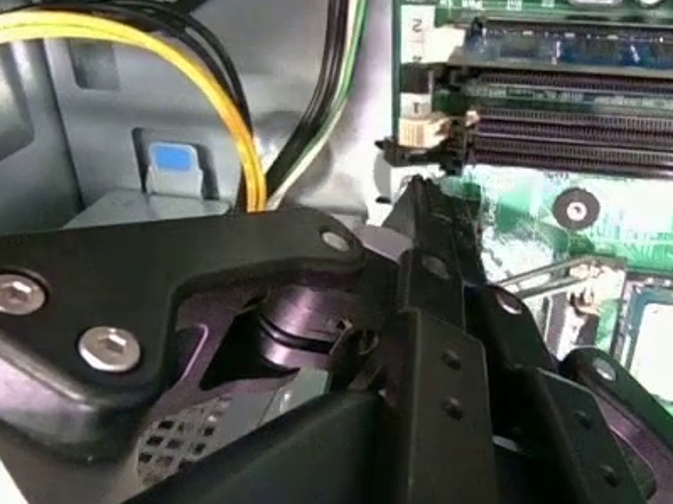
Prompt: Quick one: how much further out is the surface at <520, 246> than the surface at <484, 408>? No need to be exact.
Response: Approx. 98 millimeters.

